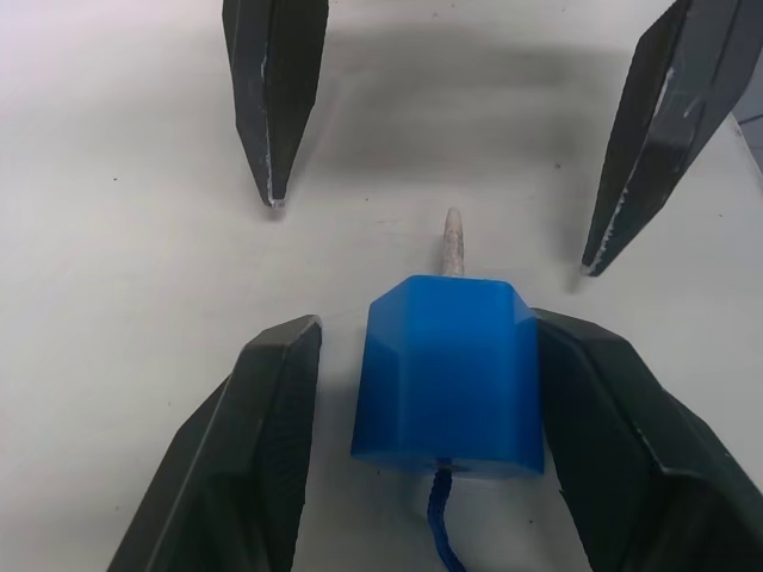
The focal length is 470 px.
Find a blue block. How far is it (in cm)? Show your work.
Location: (448, 396)
Endpoints: (447, 464), (459, 278)
Apparent span = sqrt((459 - 447)^2 + (464 - 278)^2) = 186 px
True span ≈ 3.1 cm
Distance = focal length * true span / apparent span = 470 * 3.1 / 186 = 7.8 cm
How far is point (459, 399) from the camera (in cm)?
7.5
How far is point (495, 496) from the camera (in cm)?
8.7
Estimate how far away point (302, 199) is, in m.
0.120
